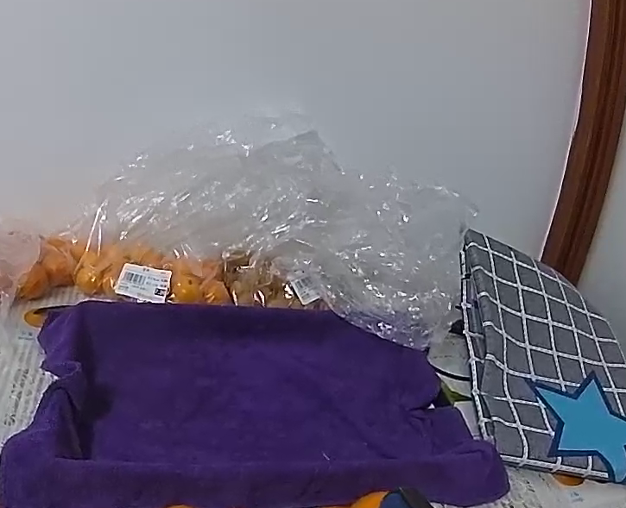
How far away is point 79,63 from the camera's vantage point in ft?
1.78

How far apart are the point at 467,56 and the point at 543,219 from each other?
30.0 cm

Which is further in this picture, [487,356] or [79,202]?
[79,202]

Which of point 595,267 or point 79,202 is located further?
point 595,267

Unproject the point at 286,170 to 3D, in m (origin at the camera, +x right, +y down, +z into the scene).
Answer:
(-0.029, -0.098, 0.623)

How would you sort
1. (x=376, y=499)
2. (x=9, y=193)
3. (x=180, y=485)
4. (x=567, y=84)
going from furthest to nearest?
(x=567, y=84)
(x=9, y=193)
(x=376, y=499)
(x=180, y=485)

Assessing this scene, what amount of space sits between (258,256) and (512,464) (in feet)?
1.14

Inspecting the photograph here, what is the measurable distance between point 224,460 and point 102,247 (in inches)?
11.74

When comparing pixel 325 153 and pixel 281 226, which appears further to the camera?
pixel 325 153

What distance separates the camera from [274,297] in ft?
1.85

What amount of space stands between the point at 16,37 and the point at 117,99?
0.471 feet

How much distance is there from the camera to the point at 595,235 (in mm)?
778

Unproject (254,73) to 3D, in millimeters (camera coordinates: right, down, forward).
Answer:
(-60, -217, 612)

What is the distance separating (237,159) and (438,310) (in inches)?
10.96

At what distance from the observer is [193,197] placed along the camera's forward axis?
59.5 centimetres

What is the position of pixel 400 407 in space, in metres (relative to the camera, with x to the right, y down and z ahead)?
(0.085, 0.137, 0.474)

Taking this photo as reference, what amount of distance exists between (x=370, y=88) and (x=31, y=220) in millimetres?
463

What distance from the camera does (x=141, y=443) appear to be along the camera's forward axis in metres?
0.36

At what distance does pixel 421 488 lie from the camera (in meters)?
0.38

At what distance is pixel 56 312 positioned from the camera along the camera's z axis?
48.9 cm

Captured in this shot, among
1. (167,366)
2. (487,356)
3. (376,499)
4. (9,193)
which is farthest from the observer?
(9,193)

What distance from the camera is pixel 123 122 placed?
588mm

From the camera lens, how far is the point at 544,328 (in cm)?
59.8
